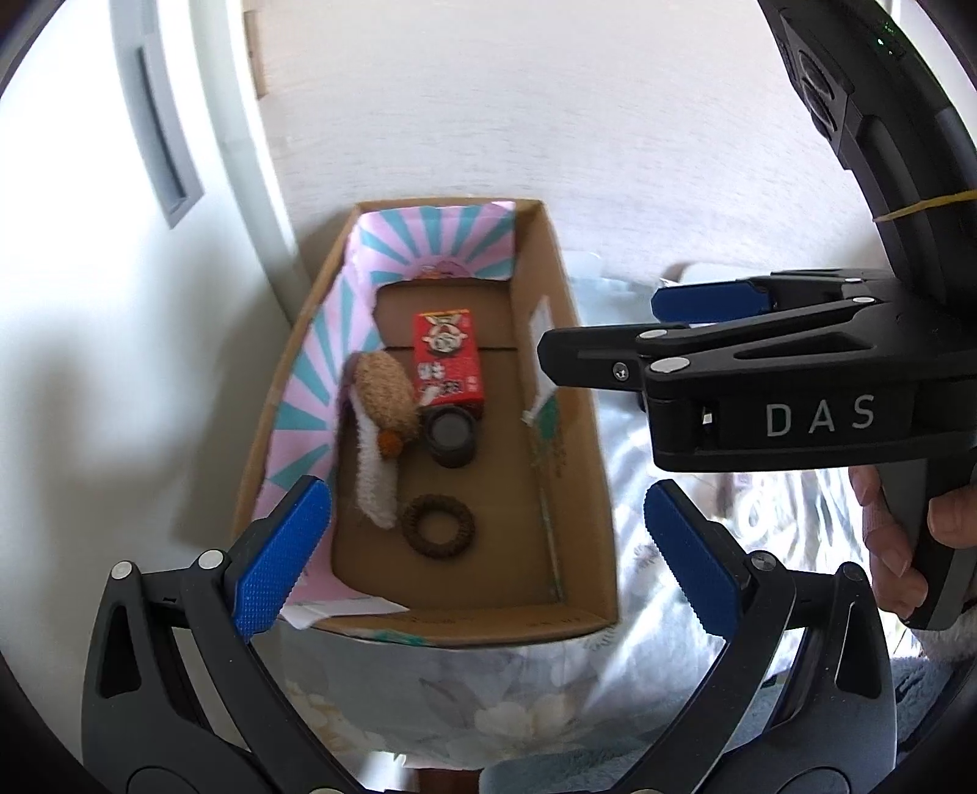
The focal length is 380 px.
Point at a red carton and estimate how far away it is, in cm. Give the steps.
Position in the image: (446, 349)
Endpoints: (415, 367), (478, 362)
Apparent size = sqrt((478 - 415)**2 + (367 - 362)**2) = 63 px
Real size ~ 4.9 cm
Distance = focal length * real size / apparent size = 380 * 4.9 / 63 = 29.6 cm
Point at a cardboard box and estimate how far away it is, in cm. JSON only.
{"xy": [537, 575], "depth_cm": 21.7}
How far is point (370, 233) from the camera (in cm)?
31.4
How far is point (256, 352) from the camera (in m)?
0.286
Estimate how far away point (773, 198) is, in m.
0.278
